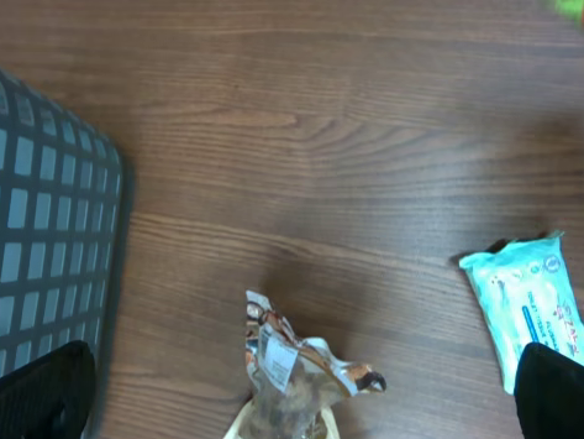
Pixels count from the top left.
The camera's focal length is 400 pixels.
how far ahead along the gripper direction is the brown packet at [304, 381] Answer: 15.4cm
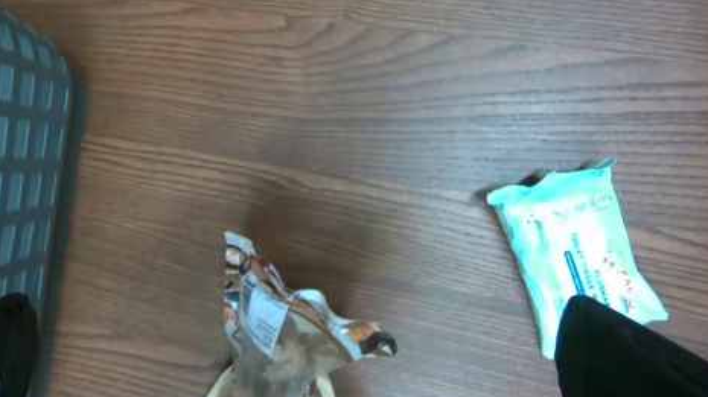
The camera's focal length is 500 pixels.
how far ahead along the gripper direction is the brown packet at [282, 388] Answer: 14.3cm
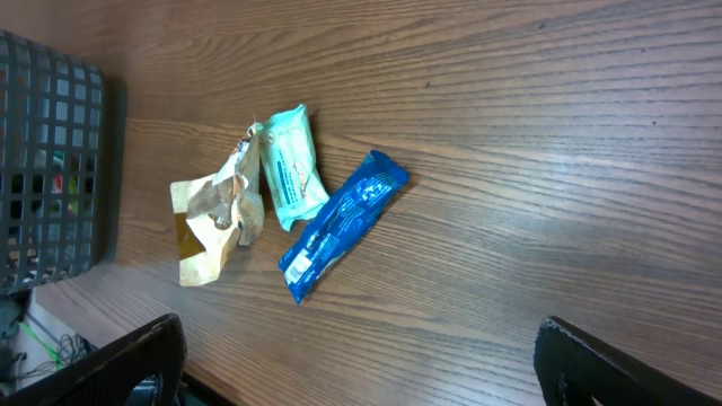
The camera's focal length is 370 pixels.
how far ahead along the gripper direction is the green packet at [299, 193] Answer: 29.6cm
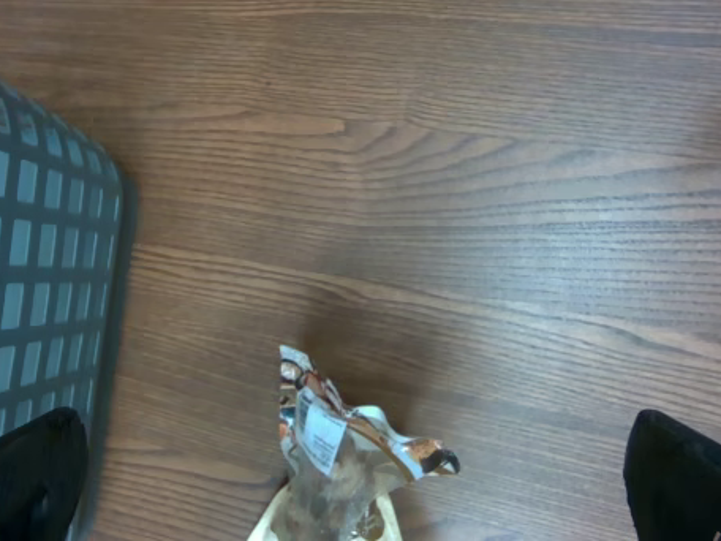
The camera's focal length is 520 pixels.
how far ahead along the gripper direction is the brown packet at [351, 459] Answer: 15.0cm
